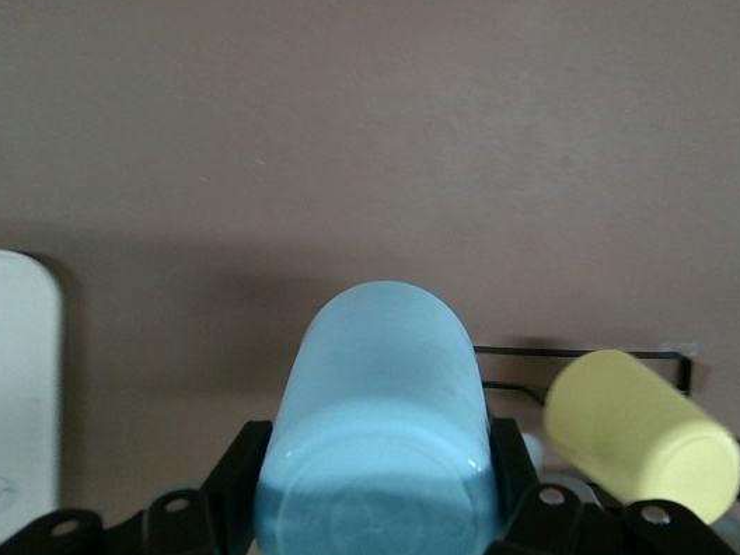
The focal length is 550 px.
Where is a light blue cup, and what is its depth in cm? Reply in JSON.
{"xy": [376, 477], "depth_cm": 12.0}
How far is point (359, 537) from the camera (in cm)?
12.2
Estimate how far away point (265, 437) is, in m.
0.15
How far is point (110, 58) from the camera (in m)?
0.36
